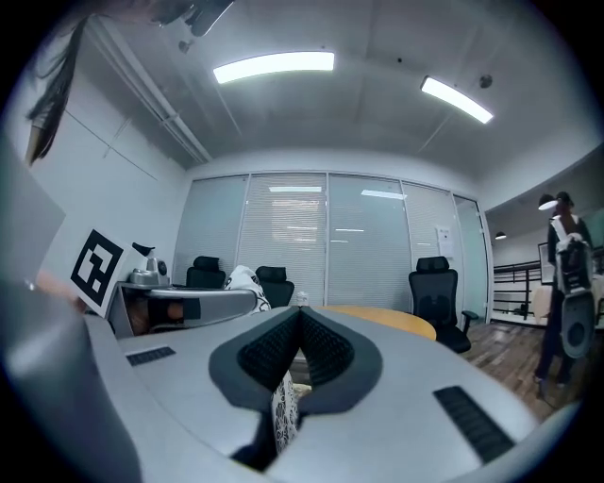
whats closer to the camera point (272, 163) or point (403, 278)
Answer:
point (403, 278)
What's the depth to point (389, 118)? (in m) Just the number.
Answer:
1.77
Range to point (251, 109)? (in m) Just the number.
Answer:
1.83
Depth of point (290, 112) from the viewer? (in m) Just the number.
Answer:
1.92
